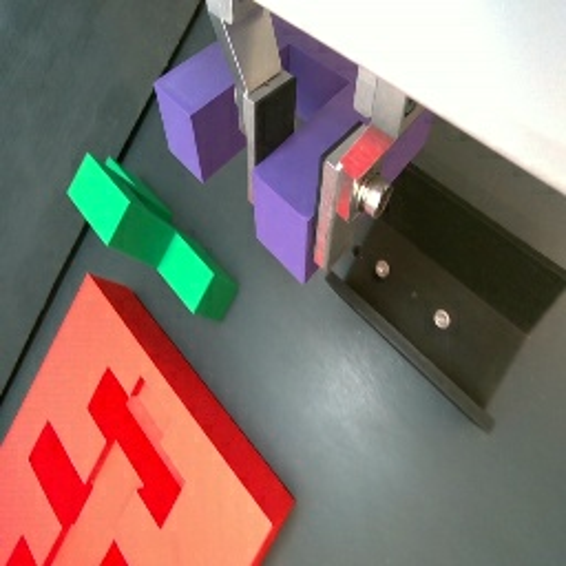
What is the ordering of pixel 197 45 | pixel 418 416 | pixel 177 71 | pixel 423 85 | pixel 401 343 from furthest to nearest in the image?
pixel 197 45
pixel 418 416
pixel 401 343
pixel 177 71
pixel 423 85

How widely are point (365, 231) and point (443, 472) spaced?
14.6 centimetres

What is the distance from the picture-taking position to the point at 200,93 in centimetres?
17.5

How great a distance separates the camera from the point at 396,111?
0.107 m

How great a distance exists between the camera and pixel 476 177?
0.262 metres

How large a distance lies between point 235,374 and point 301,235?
0.188 metres

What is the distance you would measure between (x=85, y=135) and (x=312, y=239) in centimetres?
33.5

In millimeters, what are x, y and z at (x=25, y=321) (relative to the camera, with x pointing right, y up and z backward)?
(-288, -31, -393)

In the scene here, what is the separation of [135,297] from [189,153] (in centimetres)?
20.2

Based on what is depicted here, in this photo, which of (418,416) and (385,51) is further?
(418,416)

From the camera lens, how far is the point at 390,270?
0.267 m

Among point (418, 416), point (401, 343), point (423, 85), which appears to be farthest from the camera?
point (418, 416)

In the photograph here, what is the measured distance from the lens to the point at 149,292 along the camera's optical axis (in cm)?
35.4

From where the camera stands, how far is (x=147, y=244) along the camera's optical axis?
0.913 ft

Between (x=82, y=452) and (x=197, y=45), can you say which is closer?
(x=82, y=452)

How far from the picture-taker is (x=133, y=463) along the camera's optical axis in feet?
0.931

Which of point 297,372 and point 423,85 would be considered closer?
point 423,85

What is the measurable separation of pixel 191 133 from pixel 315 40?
0.082m

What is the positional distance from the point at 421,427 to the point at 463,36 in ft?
0.759

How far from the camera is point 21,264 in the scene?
1.243ft

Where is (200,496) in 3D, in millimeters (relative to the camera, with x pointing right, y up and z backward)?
(-54, -113, -246)

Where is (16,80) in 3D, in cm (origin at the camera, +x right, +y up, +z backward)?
(-25.8, 15.2, -34.0)

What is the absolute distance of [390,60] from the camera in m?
0.073
